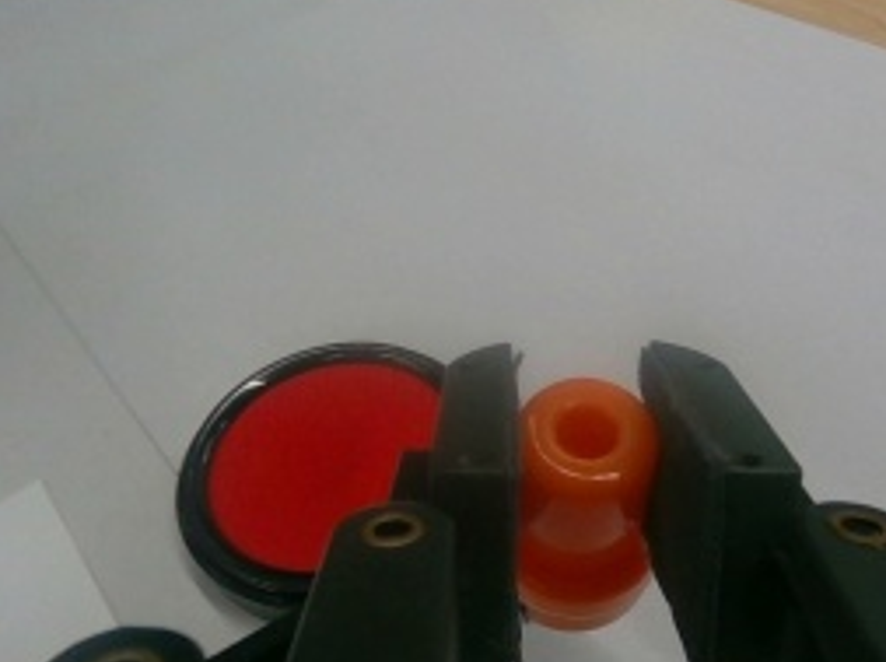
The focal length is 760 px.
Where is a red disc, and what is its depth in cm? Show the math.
Position in the image: (309, 446)
Edges: (230, 540), (400, 369)
Size in the image = √((400 − 230)² + (540 − 369)²) = 241 px
Real size ≈ 5.4 cm
Depth = focal length × real size / size in the image = 760 × 5.4 / 241 = 17.0 cm
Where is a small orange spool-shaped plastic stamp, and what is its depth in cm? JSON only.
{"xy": [604, 481], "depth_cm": 8.8}
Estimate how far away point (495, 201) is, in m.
0.25
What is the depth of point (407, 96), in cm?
29.7
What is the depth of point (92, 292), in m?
0.23
